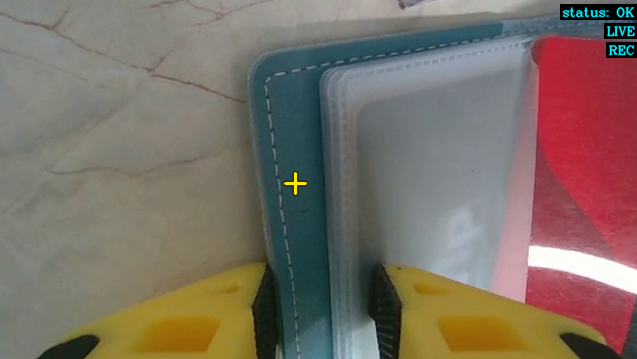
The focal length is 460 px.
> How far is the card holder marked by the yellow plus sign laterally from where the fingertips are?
0.6 centimeters to the left
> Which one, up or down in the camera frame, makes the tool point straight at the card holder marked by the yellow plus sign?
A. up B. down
A
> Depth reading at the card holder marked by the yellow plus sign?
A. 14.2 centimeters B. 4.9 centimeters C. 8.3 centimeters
C
